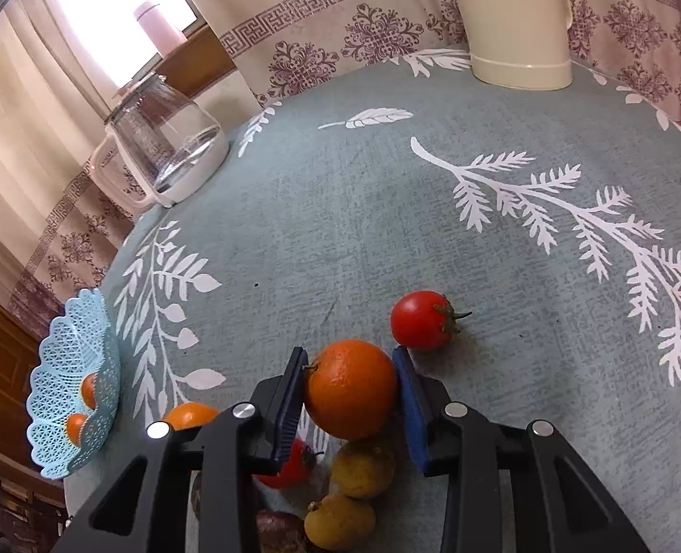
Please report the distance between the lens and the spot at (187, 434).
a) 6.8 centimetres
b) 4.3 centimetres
a
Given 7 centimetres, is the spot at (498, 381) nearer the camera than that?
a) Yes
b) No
b
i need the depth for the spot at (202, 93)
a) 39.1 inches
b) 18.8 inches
b
